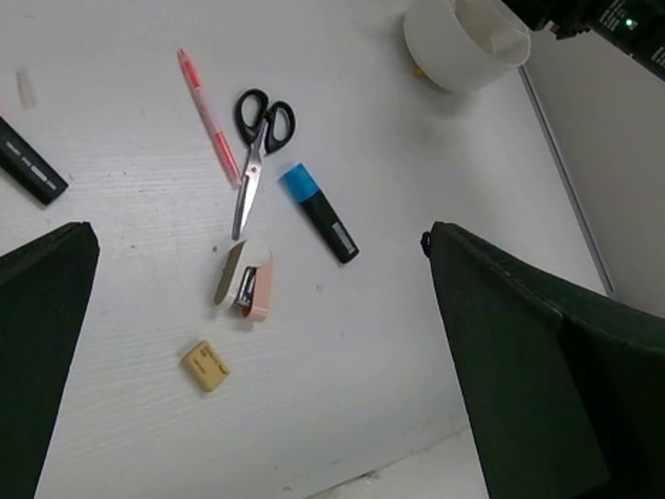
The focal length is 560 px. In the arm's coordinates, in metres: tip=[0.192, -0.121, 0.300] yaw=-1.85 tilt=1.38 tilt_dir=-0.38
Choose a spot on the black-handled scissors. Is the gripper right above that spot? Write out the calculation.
Black-handled scissors: pixel (259, 144)
Going straight down, the gripper lands at: (64, 365)
Error right in the image ≈ 0.144 m
Error up in the image ≈ 0.213 m
Image right, in the arm's axes = (cos(yaw), sin(yaw)) = (cos(-1.85), sin(-1.85)) = (-0.276, -0.961)
Image up, in the arm's axes = (-sin(yaw), cos(yaw)) = (0.961, -0.276)
Move = error right × image right + error up × image up = 0.144 × (-0.276, -0.961) + 0.213 × (0.961, -0.276) = (0.165, -0.197) m
New position = tip + move = (0.192, -0.121) + (0.165, -0.197) = (0.357, -0.318) m
Length of the move = √(0.165² + (-0.197)²) = 0.257 m
Lined up (within 0.02 m)? 0.257 ≥ 0.02, so no
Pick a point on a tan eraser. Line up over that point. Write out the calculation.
Tan eraser: pixel (205, 366)
Going straight down, the gripper lands at: (64, 365)
Error right in the image ≈ 0.100 m
Error up in the image ≈ 0.006 m
Image right, in the arm's axes = (cos(yaw), sin(yaw)) = (cos(-1.85), sin(-1.85)) = (-0.276, -0.961)
Image up, in the arm's axes = (-sin(yaw), cos(yaw)) = (0.961, -0.276)
Move = error right × image right + error up × image up = 0.100 × (-0.276, -0.961) + 0.006 × (0.961, -0.276) = (-0.022, -0.098) m
New position = tip + move = (0.192, -0.121) + (-0.022, -0.098) = (0.170, -0.219) m
Length of the move = √((-0.022)² + (-0.098)²) = 0.100 m
Lined up before the move (within 0.02 m)? 0.100 ≥ 0.02, so no
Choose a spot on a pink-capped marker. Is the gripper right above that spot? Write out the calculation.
Pink-capped marker: pixel (3, 137)
Going straight down, the gripper lands at: (64, 365)
Error right in the image ≈ -0.072 m
Error up in the image ≈ 0.152 m
Image right, in the arm's axes = (cos(yaw), sin(yaw)) = (cos(-1.85), sin(-1.85)) = (-0.276, -0.961)
Image up, in the arm's axes = (-sin(yaw), cos(yaw)) = (0.961, -0.276)
Move = error right × image right + error up × image up = -0.072 × (-0.276, -0.961) + 0.152 × (0.961, -0.276) = (0.166, 0.027) m
New position = tip + move = (0.192, -0.121) + (0.166, 0.027) = (0.358, -0.094) m
Length of the move = √(0.166² + 0.027²) = 0.168 m
Lined up (within 0.02 m)? 0.168 ≥ 0.02, so no
